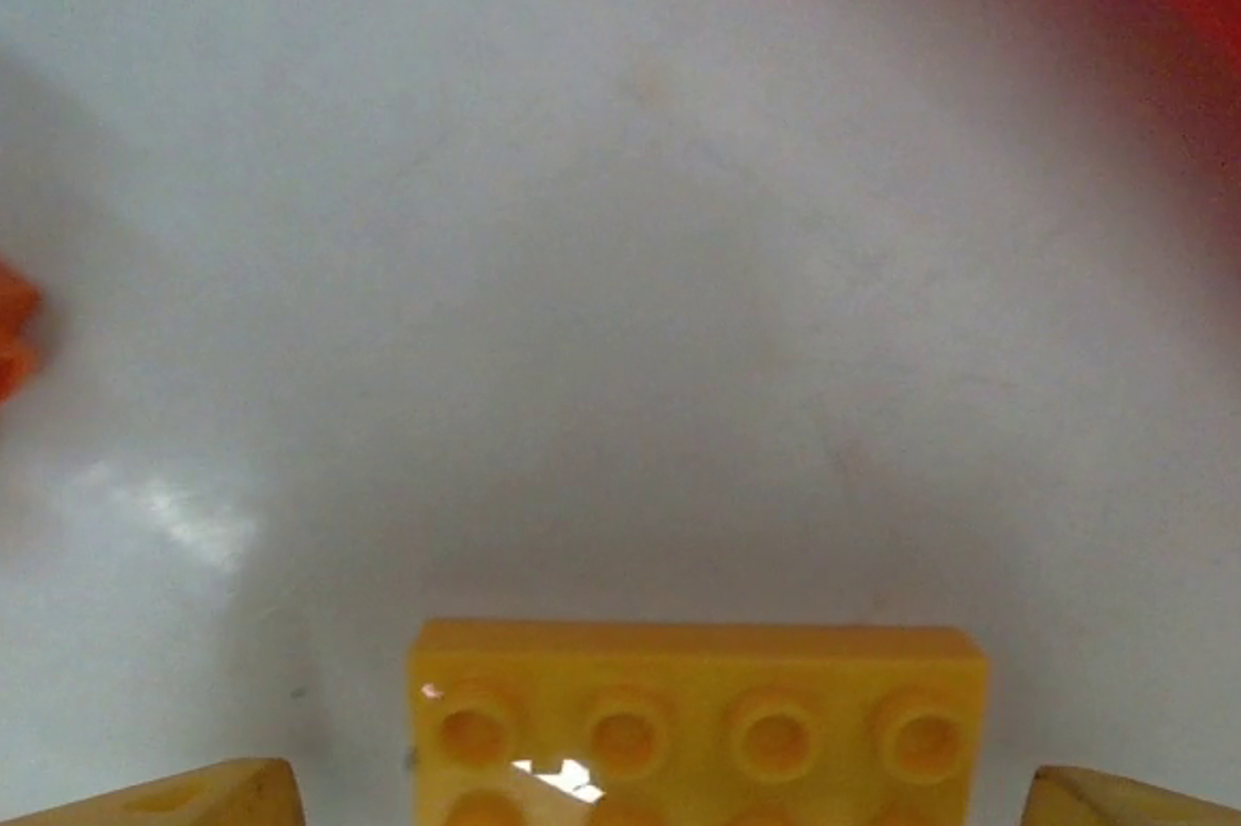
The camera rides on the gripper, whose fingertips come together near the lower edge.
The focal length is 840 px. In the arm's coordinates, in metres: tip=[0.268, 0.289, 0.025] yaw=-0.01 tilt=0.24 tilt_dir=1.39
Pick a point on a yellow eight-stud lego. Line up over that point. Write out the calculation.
Yellow eight-stud lego: at (699, 763)
Spot straight below the gripper: (665, 803)
Offset right in the image ≈ 0.003 m
Offset up in the image ≈ 0.005 m
Image right, in the arm's axes = (cos(yaw), sin(yaw)) = (cos(-0.01), sin(-0.01)) = (1.000, -0.010)
Image up, in the arm's axes = (-sin(yaw), cos(yaw)) = (0.010, 1.000)
Move = offset right × image right + offset up × image up = 0.003 × (1.000, -0.010) + 0.005 × (0.010, 1.000) = (0.003, 0.005) m
New position = tip + move = (0.268, 0.289) + (0.003, 0.005) = (0.271, 0.294) m
Distance to move = √(0.003² + 0.005²) = 0.006 m
Lined up already (within 0.02 m)? 0.006 < 0.02, so yes
